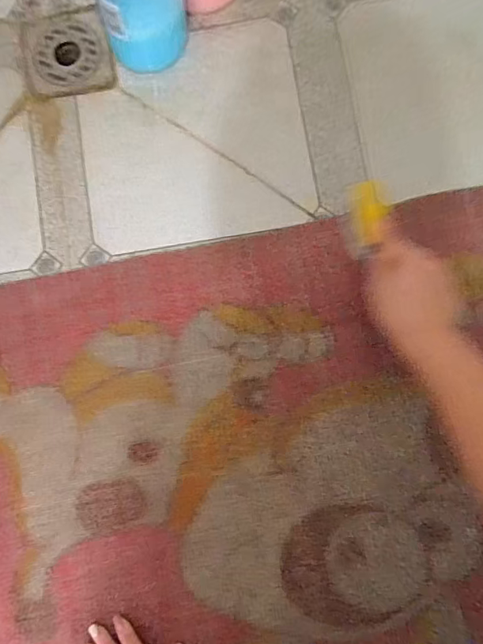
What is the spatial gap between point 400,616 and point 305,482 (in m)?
0.151

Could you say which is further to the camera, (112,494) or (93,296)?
(93,296)

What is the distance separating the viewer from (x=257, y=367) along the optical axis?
447mm

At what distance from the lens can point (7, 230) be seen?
46.7cm

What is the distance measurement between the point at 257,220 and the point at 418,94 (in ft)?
0.741

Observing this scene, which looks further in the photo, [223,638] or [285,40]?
[285,40]

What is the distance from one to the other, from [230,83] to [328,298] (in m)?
0.270

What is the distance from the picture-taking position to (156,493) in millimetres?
415

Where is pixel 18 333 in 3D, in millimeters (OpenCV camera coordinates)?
(-239, 13, 442)

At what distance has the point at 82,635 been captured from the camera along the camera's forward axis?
0.378 meters

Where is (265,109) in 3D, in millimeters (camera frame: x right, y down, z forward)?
(24, -233, 514)

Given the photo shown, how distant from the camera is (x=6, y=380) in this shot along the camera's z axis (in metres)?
0.430

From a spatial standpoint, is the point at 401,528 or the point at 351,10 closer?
the point at 401,528

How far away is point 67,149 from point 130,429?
0.323 meters

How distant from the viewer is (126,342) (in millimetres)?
445

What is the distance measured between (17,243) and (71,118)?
0.157 meters

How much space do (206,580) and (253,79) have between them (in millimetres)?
541

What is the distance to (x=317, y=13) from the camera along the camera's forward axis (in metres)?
0.538

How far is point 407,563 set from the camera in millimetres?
412

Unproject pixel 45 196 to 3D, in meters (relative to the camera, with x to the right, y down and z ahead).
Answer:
(-0.220, -0.138, 0.481)

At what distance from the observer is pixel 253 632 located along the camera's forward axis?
1.288 feet
